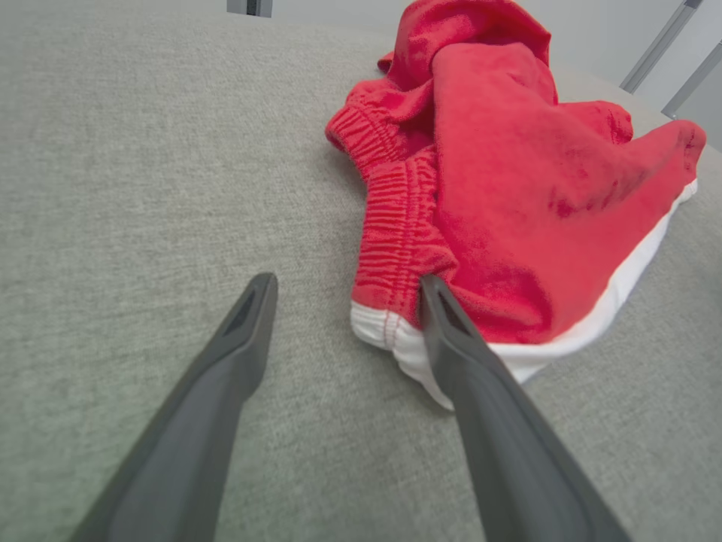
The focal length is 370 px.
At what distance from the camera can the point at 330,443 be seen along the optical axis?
9.9 cm

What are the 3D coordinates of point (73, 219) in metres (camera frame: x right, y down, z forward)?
(-0.092, -0.016, 0.114)

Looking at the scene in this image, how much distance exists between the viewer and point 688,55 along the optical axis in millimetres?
813

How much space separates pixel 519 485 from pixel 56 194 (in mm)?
151

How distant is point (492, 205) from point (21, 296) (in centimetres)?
13.9

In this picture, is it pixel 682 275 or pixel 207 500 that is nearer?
pixel 207 500

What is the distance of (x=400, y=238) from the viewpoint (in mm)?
111

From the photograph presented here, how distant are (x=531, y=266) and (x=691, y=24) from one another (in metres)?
1.142

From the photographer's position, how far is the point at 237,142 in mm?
156

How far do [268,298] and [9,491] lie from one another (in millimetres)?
68

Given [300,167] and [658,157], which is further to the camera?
[658,157]

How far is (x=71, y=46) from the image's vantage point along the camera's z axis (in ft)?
0.579

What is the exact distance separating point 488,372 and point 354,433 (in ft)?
0.151

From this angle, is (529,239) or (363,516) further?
(529,239)

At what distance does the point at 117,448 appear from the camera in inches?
3.31

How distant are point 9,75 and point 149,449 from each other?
0.619 ft

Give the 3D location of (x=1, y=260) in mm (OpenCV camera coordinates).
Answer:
(-102, -3, 100)

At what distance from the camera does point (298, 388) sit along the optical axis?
0.341 ft

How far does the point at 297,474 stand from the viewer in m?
0.092

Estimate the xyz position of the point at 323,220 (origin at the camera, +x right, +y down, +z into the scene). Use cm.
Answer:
(-1.4, -1.9, 14.2)

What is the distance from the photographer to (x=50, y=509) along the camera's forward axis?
0.075 meters

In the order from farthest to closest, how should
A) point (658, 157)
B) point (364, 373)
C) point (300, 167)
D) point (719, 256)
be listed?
point (719, 256), point (658, 157), point (300, 167), point (364, 373)

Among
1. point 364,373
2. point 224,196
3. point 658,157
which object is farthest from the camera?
point 658,157
